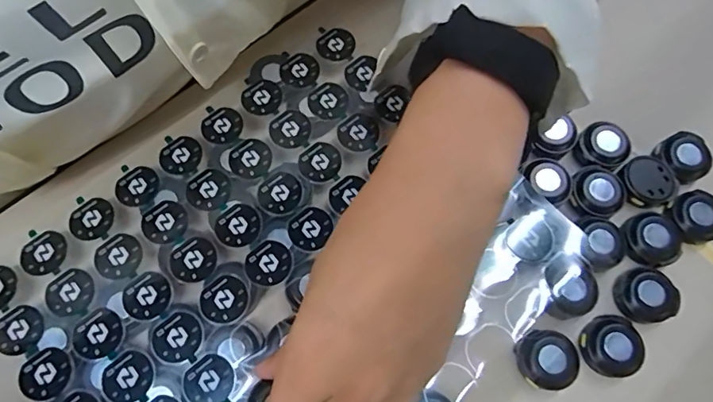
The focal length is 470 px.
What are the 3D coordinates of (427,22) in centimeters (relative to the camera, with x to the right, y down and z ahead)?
(3.0, -7.6, 20.1)

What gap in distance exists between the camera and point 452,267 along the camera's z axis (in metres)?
0.179

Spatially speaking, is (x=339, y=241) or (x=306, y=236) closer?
(x=339, y=241)

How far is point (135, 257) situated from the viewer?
25.1 cm

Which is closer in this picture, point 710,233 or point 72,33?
point 72,33

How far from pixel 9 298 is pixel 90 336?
4.9cm

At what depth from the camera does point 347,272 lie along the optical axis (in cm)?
17.3

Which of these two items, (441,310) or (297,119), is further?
(297,119)

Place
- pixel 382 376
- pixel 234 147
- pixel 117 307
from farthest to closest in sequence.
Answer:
pixel 234 147 > pixel 117 307 > pixel 382 376

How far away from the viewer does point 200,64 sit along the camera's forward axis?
0.763ft

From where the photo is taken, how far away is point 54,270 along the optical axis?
0.248 meters

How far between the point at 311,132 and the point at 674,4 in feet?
1.676

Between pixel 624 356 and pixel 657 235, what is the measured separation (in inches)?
2.70

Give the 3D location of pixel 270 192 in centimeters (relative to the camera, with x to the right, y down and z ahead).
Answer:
(-4.8, -0.5, 26.4)

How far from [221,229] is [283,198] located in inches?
1.47

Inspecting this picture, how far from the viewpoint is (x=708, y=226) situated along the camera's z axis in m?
0.261

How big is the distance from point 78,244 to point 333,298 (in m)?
0.170

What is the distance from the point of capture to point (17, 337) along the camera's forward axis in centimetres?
23.6

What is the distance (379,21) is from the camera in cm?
34.6

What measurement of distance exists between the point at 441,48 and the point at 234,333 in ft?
0.552

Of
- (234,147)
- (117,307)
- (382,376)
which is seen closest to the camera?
(382,376)

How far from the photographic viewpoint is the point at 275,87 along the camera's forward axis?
0.285 m

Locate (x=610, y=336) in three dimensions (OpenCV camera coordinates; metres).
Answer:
(0.132, 0.070, 0.245)
